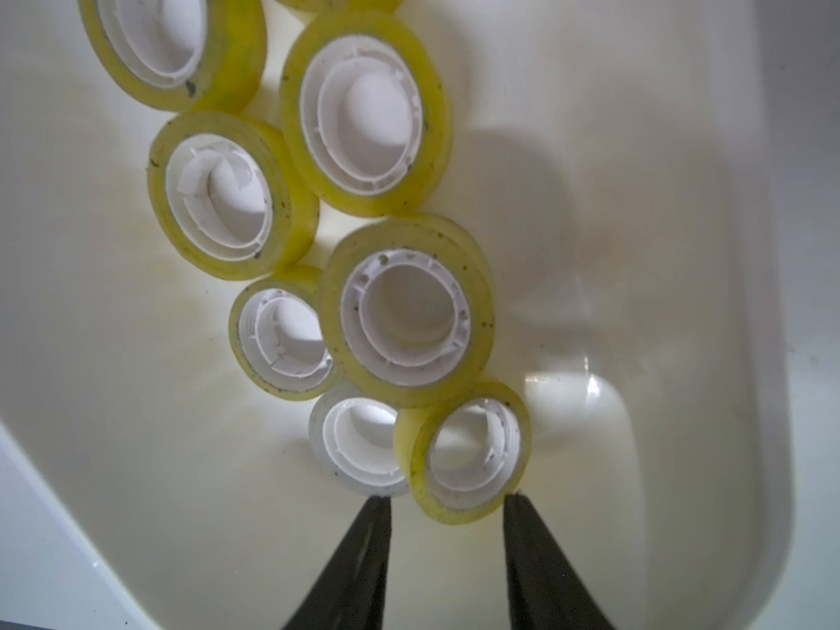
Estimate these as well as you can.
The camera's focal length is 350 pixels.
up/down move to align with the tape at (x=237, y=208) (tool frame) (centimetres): up 6
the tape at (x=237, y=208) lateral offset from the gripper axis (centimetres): left 7
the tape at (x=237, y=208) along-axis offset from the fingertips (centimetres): 6
